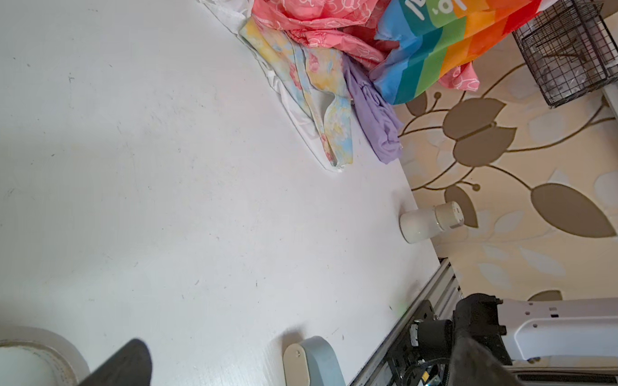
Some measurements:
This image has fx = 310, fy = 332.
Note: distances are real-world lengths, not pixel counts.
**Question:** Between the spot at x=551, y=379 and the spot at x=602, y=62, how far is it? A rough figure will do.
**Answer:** roughly 0.62m

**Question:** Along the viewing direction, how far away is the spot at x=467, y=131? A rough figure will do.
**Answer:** Roughly 0.73m.

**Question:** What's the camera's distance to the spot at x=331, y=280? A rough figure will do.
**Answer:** Close to 0.44m.

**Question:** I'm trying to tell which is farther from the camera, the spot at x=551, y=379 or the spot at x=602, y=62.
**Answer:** The spot at x=551, y=379 is more distant.

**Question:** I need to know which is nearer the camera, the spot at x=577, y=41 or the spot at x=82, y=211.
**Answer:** The closer one is the spot at x=82, y=211.

